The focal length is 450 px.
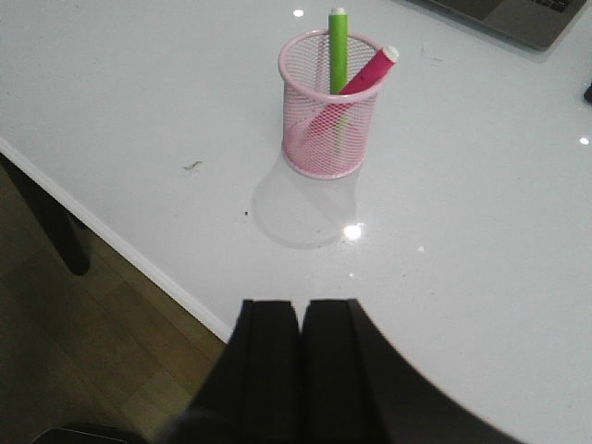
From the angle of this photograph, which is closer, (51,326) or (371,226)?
(371,226)

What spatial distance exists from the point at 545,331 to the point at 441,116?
23.4 cm

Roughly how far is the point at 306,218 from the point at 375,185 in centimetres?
7.5

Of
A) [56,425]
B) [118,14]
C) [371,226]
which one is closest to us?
[371,226]

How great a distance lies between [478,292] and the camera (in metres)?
0.362

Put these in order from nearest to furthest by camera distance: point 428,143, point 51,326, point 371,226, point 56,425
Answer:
point 371,226
point 428,143
point 56,425
point 51,326

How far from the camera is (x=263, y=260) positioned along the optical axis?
0.373 meters

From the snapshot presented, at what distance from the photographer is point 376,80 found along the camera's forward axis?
14.04 inches

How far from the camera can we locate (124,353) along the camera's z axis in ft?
3.678

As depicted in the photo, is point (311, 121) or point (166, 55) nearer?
point (311, 121)

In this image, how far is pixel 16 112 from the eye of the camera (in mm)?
465

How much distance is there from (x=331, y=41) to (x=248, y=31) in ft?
0.688

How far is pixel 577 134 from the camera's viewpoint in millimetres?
466

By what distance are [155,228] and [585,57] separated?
0.525 m

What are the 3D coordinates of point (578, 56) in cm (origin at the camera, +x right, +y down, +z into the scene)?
(33.7, -18.2, 54.2)

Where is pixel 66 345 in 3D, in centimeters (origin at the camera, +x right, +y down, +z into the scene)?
(-55.8, 33.0, 113.0)

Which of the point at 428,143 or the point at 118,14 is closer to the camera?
the point at 428,143

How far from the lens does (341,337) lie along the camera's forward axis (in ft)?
0.313

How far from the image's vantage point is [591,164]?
1.456 feet

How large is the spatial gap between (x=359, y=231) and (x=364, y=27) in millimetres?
304

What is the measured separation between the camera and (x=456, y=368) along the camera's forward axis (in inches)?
12.88

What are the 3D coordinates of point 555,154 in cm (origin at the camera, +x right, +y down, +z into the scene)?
(25.7, -5.6, 45.0)

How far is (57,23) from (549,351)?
614 mm
